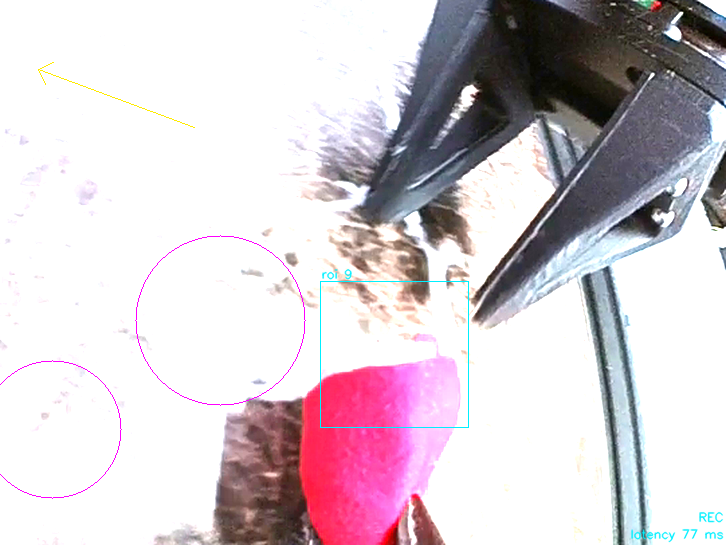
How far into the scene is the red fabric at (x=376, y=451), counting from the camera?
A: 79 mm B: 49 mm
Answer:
A
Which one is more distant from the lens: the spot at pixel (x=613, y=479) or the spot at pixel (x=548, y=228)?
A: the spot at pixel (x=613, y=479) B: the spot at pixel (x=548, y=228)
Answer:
A
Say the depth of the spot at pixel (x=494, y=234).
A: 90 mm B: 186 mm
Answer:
B
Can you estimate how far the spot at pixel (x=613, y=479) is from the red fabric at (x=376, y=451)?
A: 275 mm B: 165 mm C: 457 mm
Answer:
B
